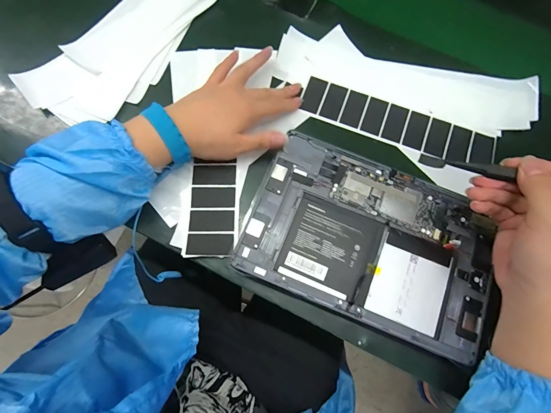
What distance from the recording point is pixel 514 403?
228 mm

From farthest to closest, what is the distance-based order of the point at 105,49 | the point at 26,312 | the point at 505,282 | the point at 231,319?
the point at 26,312 → the point at 231,319 → the point at 105,49 → the point at 505,282

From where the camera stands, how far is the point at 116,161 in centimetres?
27.4

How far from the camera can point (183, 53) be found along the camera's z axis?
0.39 m

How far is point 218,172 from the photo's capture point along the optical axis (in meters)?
0.35

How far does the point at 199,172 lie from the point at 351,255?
0.19 metres

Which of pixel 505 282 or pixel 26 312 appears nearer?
pixel 505 282

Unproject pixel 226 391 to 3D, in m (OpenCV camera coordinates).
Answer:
(-0.058, 0.219, 0.354)

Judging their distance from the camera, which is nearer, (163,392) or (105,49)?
(163,392)

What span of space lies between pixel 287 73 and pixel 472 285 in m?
0.32

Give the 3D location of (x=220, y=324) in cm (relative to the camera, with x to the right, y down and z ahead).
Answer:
(-8.4, 18.1, 45.9)

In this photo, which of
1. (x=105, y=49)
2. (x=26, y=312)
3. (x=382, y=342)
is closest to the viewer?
(x=382, y=342)

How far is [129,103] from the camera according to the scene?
14.49 inches

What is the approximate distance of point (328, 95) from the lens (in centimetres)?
38.1

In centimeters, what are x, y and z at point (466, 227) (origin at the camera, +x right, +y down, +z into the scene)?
(20.7, 2.3, 32.5)

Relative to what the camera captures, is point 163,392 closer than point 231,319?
Yes

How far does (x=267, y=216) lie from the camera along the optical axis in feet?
1.05

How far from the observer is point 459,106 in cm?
37.7

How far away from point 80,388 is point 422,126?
430 mm

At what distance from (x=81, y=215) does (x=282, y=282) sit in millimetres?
202

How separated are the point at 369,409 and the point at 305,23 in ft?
3.40

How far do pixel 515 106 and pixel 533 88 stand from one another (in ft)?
0.11

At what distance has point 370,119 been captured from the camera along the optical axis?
0.37 meters
